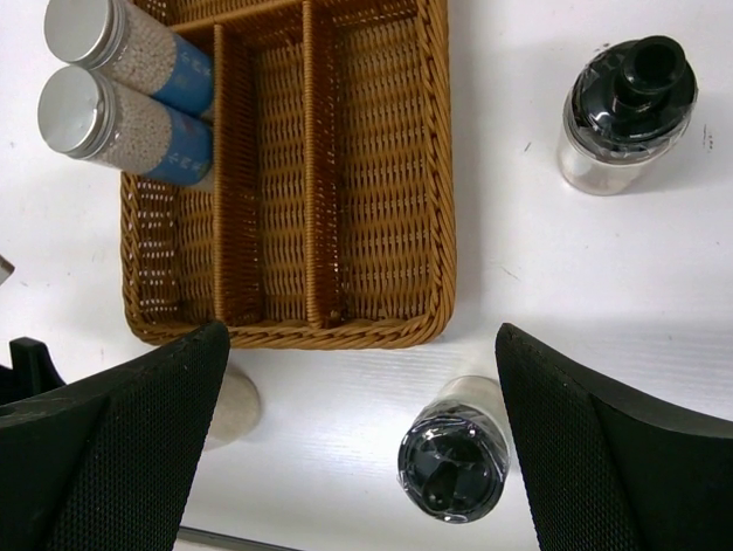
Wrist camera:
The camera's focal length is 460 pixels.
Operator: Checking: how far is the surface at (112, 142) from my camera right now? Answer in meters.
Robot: Estimated at 0.308 m.
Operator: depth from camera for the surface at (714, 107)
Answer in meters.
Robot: Around 0.302 m.
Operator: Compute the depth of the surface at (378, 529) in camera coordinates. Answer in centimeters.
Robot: About 38.5 cm from the camera.
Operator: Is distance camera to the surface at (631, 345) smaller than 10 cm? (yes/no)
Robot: No.
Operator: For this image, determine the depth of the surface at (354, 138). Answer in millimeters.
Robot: Looks like 388 mm.
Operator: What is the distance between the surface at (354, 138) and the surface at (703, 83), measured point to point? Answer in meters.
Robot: Around 0.255 m, point to point.
